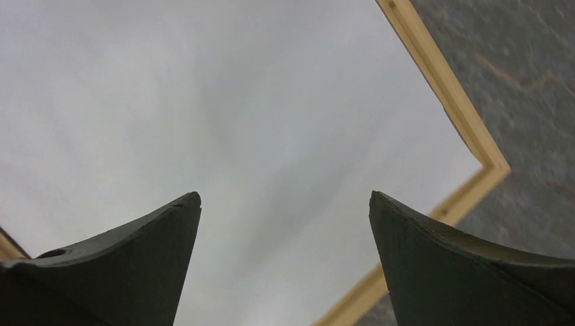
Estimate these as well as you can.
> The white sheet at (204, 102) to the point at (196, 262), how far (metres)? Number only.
0.138
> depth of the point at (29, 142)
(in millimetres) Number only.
221
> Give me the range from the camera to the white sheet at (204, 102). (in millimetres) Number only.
250
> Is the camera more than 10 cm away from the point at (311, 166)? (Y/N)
Y
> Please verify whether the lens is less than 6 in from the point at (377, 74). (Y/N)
N
